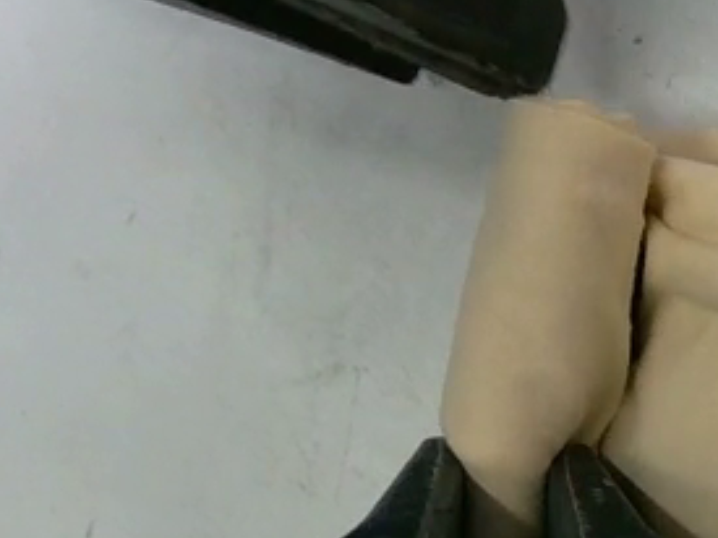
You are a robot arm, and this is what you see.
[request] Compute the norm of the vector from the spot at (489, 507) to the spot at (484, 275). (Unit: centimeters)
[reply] 3.1cm
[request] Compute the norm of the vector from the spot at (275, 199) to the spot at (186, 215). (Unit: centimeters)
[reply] 2.5cm
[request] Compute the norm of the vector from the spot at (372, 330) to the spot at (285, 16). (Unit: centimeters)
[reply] 5.6cm
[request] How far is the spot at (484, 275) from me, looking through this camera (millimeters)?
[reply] 138mm
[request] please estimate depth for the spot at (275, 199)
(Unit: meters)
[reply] 0.204m
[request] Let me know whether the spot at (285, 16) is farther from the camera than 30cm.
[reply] no
